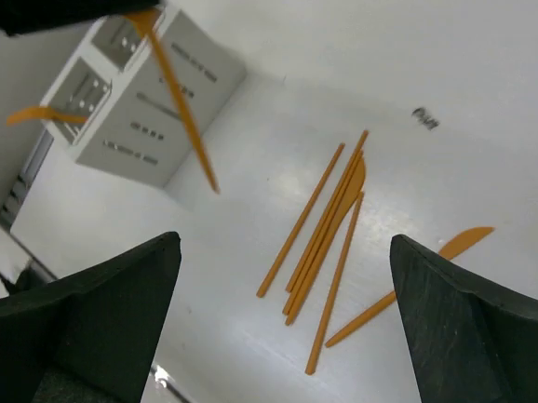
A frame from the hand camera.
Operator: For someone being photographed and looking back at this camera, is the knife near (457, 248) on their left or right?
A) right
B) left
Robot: B
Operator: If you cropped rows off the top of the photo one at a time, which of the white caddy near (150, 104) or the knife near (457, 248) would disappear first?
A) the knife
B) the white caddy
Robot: B
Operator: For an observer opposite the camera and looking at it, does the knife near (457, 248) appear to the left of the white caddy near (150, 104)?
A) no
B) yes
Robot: B
